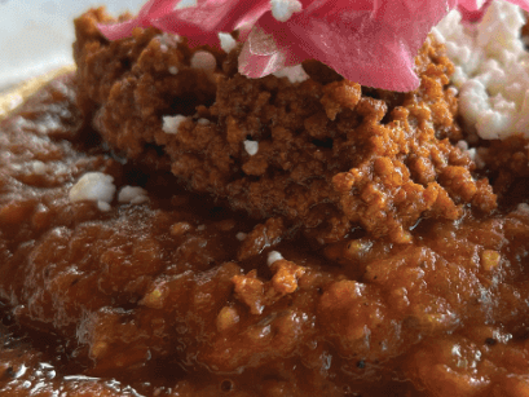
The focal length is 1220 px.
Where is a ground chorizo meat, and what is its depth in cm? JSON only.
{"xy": [283, 136], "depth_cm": 26.1}
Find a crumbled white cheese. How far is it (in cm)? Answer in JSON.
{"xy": [510, 74], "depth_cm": 28.1}
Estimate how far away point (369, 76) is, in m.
0.256
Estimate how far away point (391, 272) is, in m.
0.253
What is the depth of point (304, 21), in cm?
25.9
